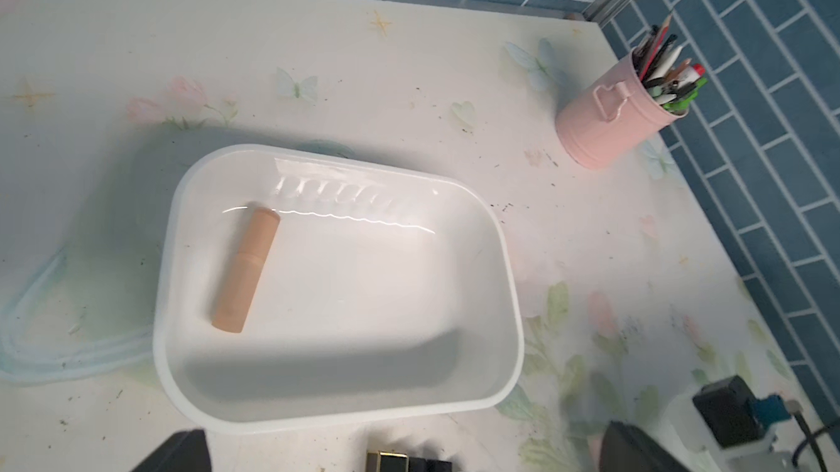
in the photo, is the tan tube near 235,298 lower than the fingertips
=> No.
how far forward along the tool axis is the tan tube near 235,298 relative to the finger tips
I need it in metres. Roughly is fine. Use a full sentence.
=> Looking down the gripper's axis, the fingertips are behind the tan tube near 235,298 by 0.16 metres.
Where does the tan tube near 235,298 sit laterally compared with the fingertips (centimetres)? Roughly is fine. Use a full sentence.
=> With respect to the gripper tips, the lateral displacement of the tan tube near 235,298 is 11 centimetres to the left.
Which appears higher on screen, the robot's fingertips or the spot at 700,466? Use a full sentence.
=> In the image, the robot's fingertips appear higher than the spot at 700,466.
